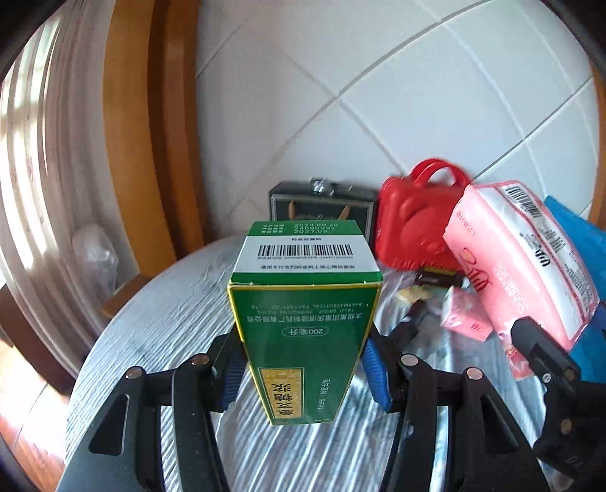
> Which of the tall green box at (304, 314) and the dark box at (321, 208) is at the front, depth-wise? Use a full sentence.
Comparing how far the tall green box at (304, 314) and the dark box at (321, 208) are from the camera, the nearer is the tall green box.
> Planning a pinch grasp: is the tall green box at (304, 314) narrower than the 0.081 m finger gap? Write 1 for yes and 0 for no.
1
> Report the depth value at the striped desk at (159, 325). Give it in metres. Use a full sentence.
Seen from the camera, the striped desk at (159, 325) lies at a depth of 0.424 m.
